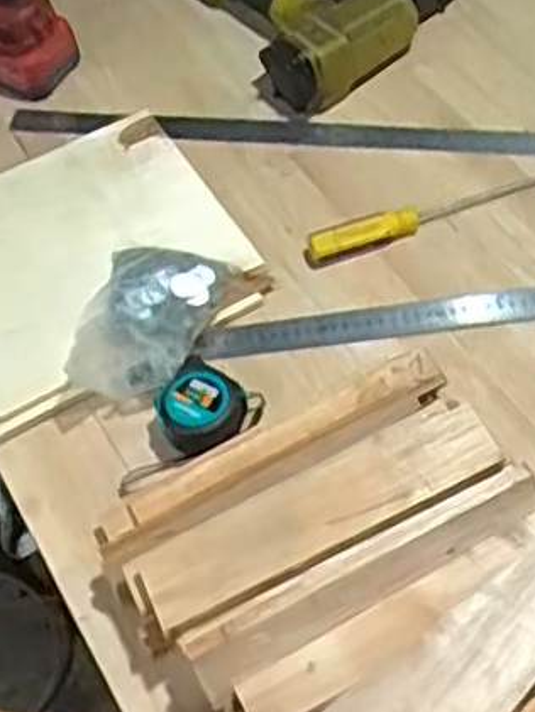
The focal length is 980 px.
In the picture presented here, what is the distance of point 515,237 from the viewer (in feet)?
2.593

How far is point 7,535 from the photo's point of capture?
1.154 meters

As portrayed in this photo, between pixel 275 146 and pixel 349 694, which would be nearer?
pixel 349 694

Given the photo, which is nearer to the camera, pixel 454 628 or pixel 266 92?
pixel 454 628

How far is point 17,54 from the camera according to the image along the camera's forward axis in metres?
0.909

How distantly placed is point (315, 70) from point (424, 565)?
44.3 centimetres

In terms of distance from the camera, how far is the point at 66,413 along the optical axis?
759mm

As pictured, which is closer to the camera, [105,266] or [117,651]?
[117,651]

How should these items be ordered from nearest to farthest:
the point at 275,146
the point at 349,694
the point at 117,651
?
the point at 349,694
the point at 117,651
the point at 275,146

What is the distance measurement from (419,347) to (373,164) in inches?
7.28

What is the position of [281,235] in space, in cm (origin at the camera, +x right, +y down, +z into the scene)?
(1.2, -9.8, 80.0)

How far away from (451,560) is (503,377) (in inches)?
6.43

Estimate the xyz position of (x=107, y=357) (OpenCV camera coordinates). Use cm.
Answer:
(-12.1, 0.1, 75.5)

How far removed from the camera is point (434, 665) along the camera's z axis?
1.782 feet

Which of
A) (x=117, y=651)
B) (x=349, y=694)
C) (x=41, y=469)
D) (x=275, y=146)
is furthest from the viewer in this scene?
(x=275, y=146)

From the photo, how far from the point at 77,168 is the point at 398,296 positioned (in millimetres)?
303

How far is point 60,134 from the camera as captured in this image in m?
0.906

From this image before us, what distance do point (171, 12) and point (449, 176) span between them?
0.343 metres

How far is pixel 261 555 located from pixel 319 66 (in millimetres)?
438

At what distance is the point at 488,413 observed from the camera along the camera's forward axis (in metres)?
0.709

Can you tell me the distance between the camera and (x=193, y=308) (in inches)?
29.74

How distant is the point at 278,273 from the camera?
78.6 cm

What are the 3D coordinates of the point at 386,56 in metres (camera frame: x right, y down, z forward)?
(0.108, -0.271, 0.878)
